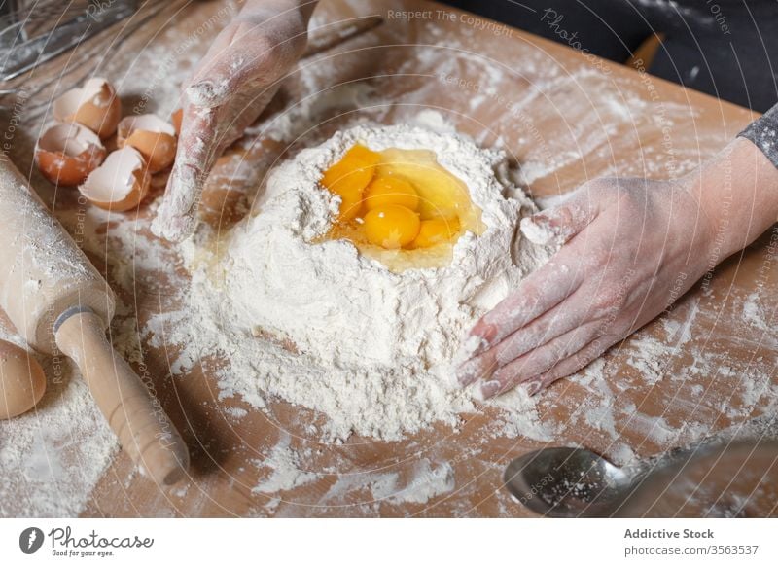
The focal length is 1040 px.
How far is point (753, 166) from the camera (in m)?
0.615
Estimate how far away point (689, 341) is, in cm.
61.6
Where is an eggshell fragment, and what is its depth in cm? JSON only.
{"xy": [68, 154], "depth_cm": 67.9}
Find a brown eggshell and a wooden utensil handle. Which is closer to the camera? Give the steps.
Brown eggshell: pixel (119, 181), depth ≈ 66.6 cm
Wooden utensil handle: pixel (123, 399), depth ≈ 53.8 cm
Compare the depths: 53.8 < 66.6
Answer: wooden utensil handle
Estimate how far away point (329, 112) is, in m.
0.745
